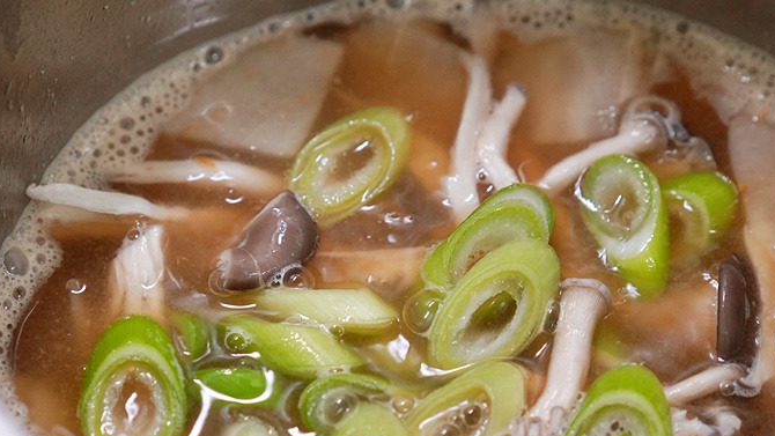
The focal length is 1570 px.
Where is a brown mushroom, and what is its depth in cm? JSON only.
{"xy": [268, 246], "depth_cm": 29.3}
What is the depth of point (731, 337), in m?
0.284
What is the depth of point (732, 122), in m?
0.326
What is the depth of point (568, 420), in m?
0.272
